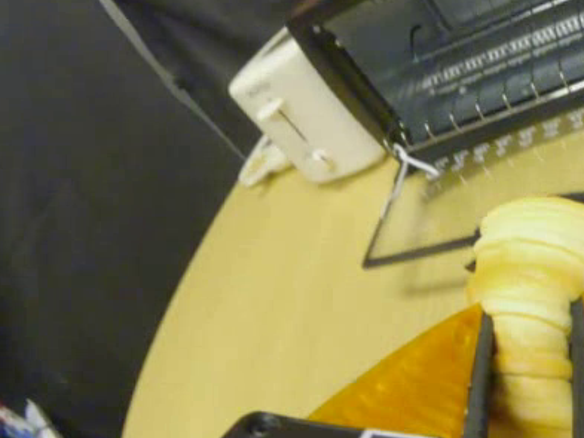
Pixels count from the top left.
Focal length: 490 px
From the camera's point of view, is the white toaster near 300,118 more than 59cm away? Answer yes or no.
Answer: no
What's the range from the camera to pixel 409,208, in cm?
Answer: Somewhere near 39.6cm.
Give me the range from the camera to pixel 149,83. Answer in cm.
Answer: The depth is 102.4cm.
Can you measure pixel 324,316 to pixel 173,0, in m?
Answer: Approximately 0.826m.
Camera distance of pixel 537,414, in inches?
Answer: Depth: 4.1in.
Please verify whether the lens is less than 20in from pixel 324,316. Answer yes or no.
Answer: yes
